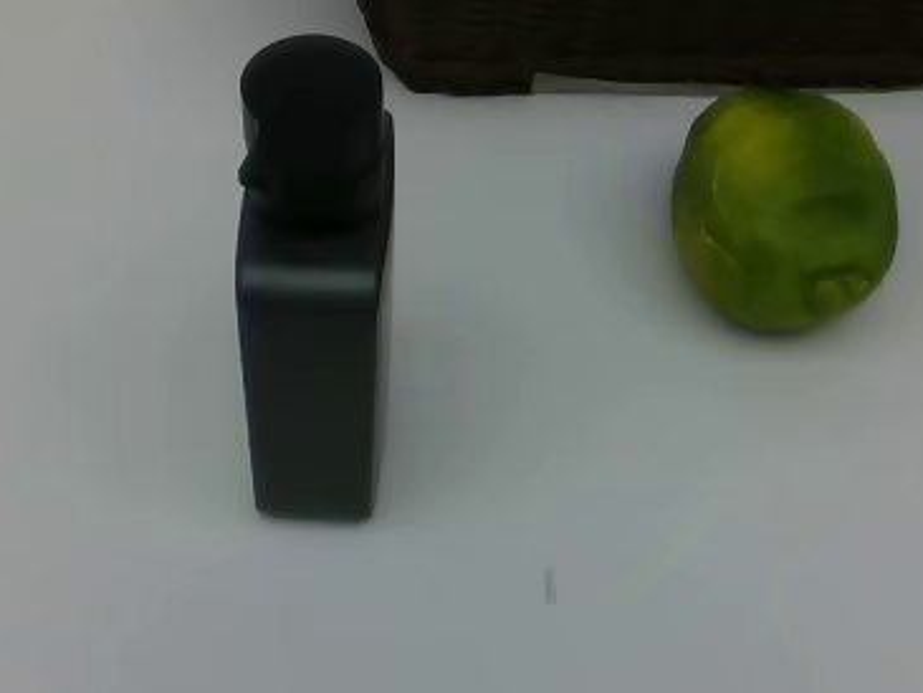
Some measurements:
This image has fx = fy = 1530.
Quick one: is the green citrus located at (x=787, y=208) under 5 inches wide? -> yes
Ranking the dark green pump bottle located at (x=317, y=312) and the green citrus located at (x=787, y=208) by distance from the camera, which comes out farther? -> the green citrus
